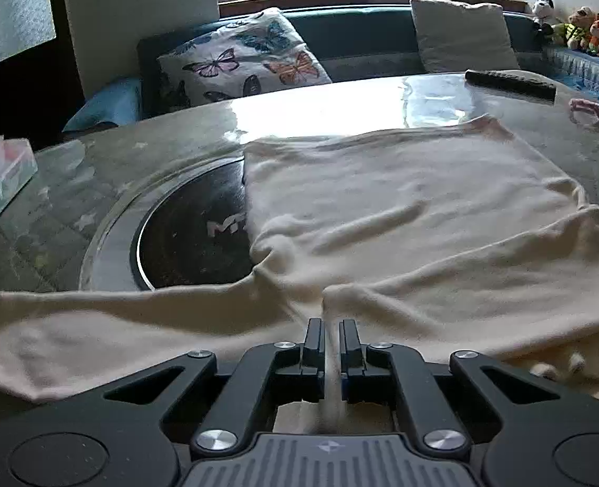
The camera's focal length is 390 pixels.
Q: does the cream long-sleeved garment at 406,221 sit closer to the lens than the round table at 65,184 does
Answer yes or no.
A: yes
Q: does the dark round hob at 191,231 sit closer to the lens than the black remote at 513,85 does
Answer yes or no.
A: yes
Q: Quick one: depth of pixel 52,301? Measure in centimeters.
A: It's roughly 22.6 centimeters from the lens.
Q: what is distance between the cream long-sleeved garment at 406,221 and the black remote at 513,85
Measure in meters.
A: They're about 0.456 meters apart.
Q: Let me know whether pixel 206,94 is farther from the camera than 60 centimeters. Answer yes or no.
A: yes
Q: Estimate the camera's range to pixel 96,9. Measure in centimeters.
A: It's about 148.2 centimeters away.
